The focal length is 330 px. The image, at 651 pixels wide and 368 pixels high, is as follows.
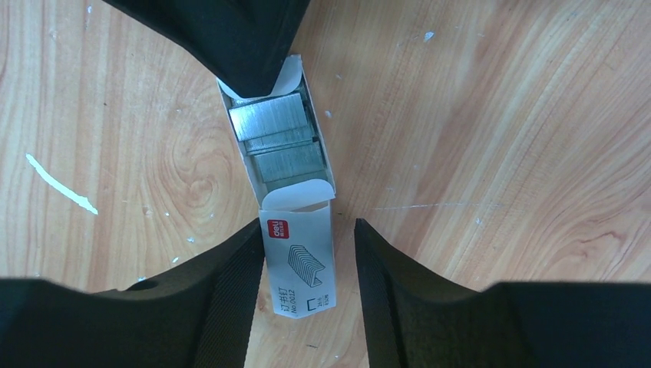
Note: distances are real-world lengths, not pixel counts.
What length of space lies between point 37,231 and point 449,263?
0.20 meters

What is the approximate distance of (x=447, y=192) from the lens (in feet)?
0.50

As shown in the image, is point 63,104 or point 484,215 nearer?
point 63,104

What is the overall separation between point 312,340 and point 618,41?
19.7 centimetres

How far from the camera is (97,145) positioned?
0.435 ft

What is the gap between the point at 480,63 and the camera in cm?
12.9

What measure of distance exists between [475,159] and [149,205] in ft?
0.48

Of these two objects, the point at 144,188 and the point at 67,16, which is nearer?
the point at 67,16

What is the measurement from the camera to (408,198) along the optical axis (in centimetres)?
15.2

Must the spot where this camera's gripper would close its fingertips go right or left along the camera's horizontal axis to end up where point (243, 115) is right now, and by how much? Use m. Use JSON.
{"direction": "left", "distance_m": 0.022}

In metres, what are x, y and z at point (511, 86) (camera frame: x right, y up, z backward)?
(0.077, 0.039, -0.134)

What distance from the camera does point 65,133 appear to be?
13.0cm

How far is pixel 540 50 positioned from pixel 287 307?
0.15 meters

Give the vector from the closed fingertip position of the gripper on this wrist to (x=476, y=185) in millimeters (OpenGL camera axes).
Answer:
(77, 18, -2)

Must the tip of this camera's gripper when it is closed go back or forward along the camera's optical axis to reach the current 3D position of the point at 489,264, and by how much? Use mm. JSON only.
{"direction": "forward", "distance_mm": 21}

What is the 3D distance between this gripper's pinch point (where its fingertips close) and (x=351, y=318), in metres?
0.07

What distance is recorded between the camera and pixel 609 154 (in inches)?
5.86

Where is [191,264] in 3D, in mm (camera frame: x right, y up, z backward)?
(-36, -23, -90)

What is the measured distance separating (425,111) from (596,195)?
99mm

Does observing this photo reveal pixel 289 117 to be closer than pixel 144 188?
Yes

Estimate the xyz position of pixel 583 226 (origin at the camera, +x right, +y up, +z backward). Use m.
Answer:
(0.131, -0.022, -0.164)

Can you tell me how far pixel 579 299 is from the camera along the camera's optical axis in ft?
0.11

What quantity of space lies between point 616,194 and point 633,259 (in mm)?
47

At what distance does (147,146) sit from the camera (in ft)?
0.44

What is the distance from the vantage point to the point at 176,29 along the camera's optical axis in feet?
0.27
